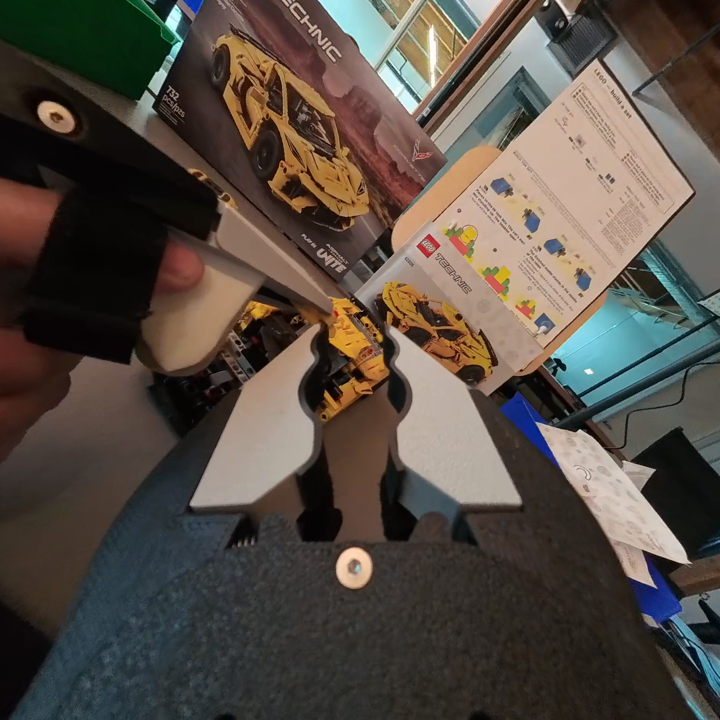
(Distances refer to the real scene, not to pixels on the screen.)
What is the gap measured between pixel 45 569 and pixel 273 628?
0.437 feet

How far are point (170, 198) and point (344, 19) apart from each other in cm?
479.6

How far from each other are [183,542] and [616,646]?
0.072 meters

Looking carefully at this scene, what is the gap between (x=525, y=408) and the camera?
0.545 m

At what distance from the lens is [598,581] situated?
0.169 feet

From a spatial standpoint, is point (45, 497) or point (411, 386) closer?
point (411, 386)

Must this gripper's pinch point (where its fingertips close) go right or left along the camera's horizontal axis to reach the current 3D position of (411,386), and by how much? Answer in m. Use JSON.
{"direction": "right", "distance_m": 0.017}

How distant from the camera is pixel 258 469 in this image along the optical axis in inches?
2.75

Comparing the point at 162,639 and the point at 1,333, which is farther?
the point at 1,333

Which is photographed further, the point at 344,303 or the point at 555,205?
the point at 555,205

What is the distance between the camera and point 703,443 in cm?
376.9

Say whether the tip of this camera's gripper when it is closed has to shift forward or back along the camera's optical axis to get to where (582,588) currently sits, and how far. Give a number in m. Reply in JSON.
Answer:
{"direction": "back", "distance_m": 0.102}

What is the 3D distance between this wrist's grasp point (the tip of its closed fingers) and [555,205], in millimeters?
529

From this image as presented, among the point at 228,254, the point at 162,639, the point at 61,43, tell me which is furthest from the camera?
the point at 61,43

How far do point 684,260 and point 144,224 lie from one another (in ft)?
15.602

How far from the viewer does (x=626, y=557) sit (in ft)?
1.345

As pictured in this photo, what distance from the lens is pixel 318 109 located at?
451 mm

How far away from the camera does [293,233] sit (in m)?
0.529

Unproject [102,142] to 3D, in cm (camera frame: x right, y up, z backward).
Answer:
(-6.1, 5.2, -7.2)

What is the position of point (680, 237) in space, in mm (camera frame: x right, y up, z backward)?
(3301, 1260, -3109)

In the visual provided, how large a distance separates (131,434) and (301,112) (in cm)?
50.4

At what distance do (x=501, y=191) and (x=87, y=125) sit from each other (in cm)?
55.6

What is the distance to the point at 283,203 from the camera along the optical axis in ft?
1.670

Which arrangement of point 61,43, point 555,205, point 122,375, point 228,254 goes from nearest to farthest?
point 228,254 < point 122,375 < point 61,43 < point 555,205

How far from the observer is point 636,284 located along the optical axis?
4.137m

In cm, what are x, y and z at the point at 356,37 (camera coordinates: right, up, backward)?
(-3.9, 349.2, -326.9)

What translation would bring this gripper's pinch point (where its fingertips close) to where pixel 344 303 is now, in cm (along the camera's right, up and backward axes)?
(-1.9, 5.5, -22.0)
